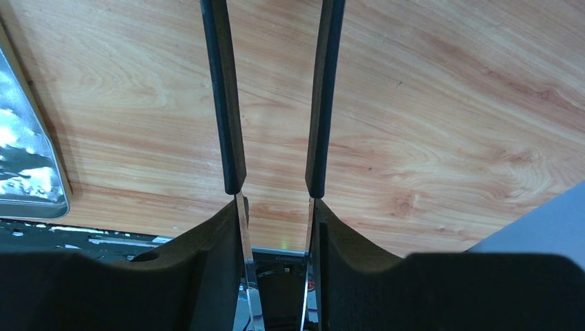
how far is the shiny silver tray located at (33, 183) off the gripper centerline, left or right?
a: right by 187 mm
b: left by 187 mm
Answer:
b: left by 187 mm
gripper pushed 20 mm where it points... still short of the shiny silver tray?
a: Yes
b: No
Answer:
a: Yes
